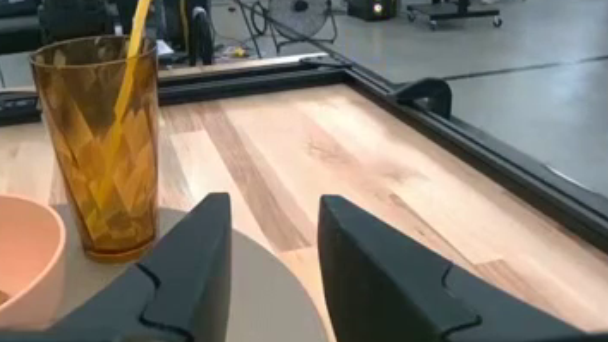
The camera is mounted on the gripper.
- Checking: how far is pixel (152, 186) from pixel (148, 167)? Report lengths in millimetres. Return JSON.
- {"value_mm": 17}
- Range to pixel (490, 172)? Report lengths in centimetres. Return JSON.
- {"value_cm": 53.5}
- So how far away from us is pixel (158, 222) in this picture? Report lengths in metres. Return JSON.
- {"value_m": 0.456}
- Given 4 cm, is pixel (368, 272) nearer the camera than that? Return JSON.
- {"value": false}
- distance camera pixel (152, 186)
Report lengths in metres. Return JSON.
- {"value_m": 0.406}
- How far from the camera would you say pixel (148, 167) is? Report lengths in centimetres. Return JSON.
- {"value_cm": 39.7}
